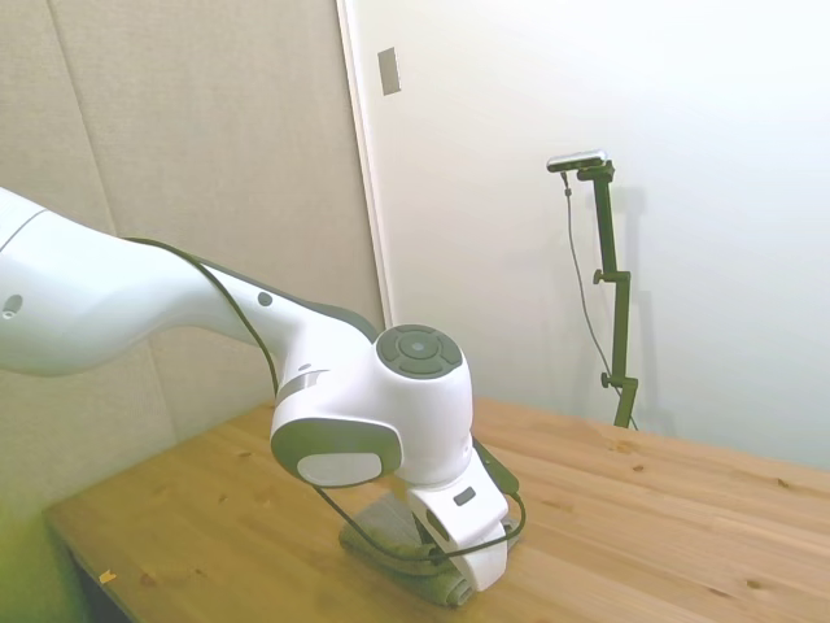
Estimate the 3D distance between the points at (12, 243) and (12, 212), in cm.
2.1
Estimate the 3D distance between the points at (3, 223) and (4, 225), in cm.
0.1
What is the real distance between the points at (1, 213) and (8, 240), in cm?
2.0
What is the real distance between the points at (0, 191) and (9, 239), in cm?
4.2
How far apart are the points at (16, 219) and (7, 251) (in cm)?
2.0
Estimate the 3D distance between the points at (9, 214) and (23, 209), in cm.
1.1
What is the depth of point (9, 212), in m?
0.319
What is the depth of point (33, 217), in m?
0.327
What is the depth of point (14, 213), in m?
0.320
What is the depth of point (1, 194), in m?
0.326
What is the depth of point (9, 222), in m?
0.315
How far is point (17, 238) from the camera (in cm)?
32.0
